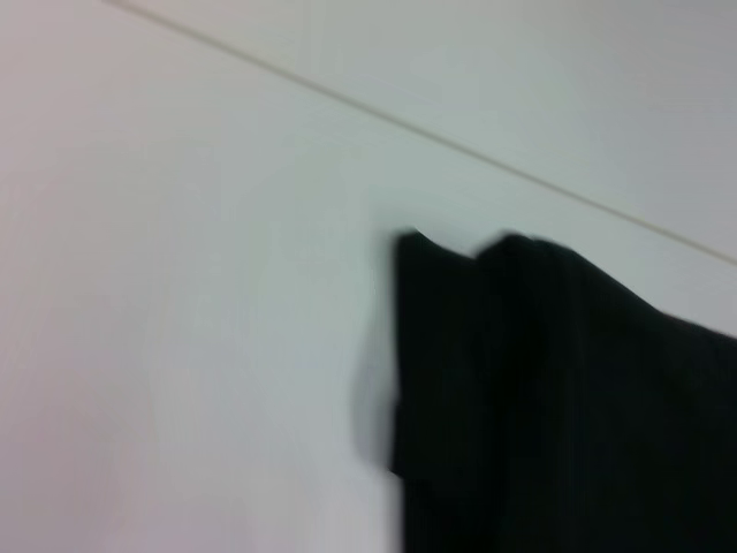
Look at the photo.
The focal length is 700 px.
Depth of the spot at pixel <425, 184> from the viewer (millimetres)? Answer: The spot at pixel <425, 184> sits 345 millimetres from the camera.
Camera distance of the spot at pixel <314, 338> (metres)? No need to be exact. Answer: The camera is separated from the spot at pixel <314, 338> by 0.27 metres.
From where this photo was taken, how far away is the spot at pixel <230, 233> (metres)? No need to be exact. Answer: The camera sees the spot at pixel <230, 233> at a depth of 0.28 metres.
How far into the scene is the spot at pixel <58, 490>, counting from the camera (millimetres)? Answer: The estimated depth of the spot at pixel <58, 490> from the camera is 200 millimetres.
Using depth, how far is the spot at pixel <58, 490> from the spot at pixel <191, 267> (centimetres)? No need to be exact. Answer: Taking depth into account, the spot at pixel <58, 490> and the spot at pixel <191, 267> are 9 centimetres apart.
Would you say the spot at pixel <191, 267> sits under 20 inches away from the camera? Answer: yes
